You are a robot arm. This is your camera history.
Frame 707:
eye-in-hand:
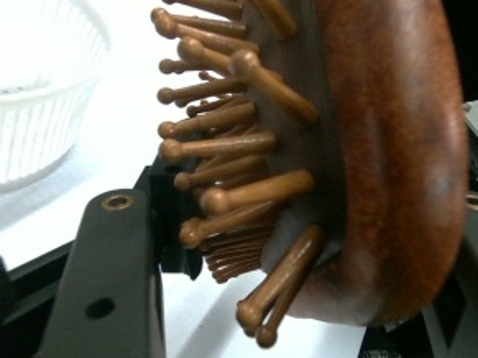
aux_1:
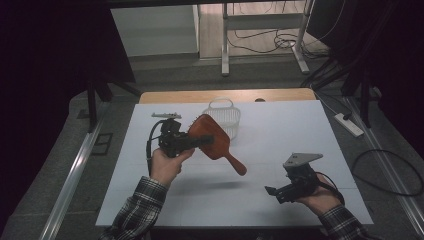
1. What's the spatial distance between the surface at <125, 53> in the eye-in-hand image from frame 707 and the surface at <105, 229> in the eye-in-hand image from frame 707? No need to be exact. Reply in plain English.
The direct distance between the surface at <125, 53> in the eye-in-hand image from frame 707 and the surface at <105, 229> in the eye-in-hand image from frame 707 works out to 358 mm.
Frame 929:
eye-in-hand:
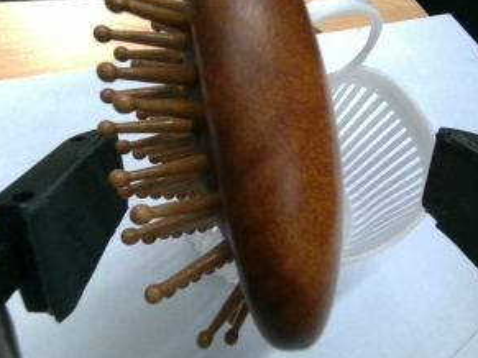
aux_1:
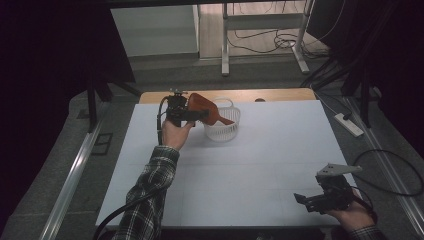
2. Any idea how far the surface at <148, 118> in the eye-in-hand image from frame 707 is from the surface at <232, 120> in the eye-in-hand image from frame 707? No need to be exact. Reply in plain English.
Taking depth into account, the surface at <148, 118> in the eye-in-hand image from frame 707 and the surface at <232, 120> in the eye-in-hand image from frame 707 are 277 mm apart.
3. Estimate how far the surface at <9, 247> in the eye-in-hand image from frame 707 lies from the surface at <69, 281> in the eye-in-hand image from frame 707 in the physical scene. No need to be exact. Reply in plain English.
A straight line from the surface at <69, 281> in the eye-in-hand image from frame 707 to the surface at <9, 247> in the eye-in-hand image from frame 707 would be 201 mm long.
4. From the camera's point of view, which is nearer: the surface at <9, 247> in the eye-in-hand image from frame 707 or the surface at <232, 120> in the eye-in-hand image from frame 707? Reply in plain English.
The nearer to the camera, of the surface at <9, 247> in the eye-in-hand image from frame 707 and the surface at <232, 120> in the eye-in-hand image from frame 707, is the surface at <232, 120> in the eye-in-hand image from frame 707.
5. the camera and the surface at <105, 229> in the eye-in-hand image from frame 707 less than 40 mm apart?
No
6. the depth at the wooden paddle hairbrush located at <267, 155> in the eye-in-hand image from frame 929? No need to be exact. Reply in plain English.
From the lens, the wooden paddle hairbrush located at <267, 155> in the eye-in-hand image from frame 929 is about 46 mm away.
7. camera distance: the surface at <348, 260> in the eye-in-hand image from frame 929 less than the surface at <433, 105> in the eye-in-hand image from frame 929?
Yes
